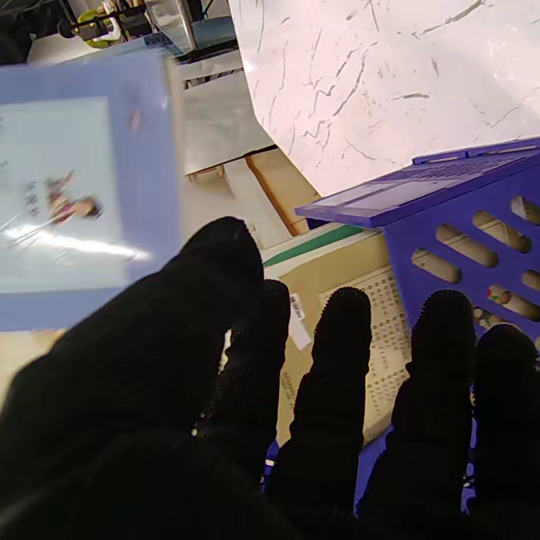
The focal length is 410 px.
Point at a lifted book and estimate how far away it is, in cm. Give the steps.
Location: (13, 203)
Edges: (7, 67), (21, 330)
Apparent size = √((21 - 7)² + (330 - 67)²) = 263 px
True size ≈ 14.5 cm
Depth = focal length · true size / apparent size = 410 · 14.5 / 263 = 22.6 cm
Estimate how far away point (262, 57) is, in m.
0.719
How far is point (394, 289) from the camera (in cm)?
23.4
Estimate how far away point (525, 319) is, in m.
0.258
